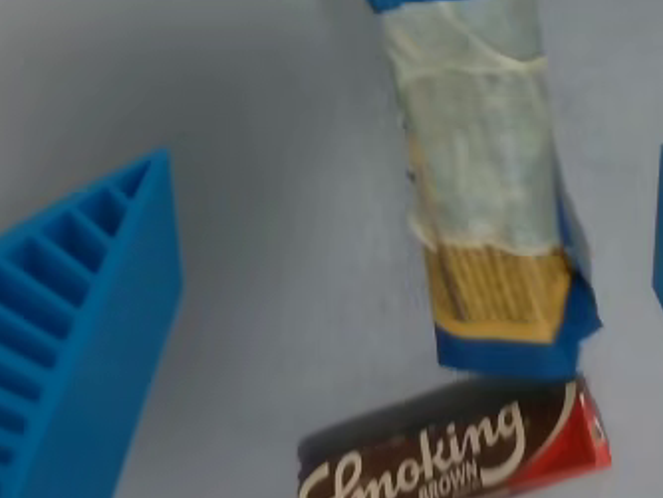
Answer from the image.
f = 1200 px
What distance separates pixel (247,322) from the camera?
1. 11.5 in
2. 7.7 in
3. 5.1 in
1. 11.5 in
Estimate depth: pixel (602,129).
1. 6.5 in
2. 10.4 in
2. 10.4 in
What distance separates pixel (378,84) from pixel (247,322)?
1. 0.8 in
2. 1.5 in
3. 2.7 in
3. 2.7 in
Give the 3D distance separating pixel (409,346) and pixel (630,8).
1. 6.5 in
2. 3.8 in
2. 3.8 in
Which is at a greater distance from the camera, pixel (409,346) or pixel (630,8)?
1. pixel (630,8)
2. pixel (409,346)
2. pixel (409,346)
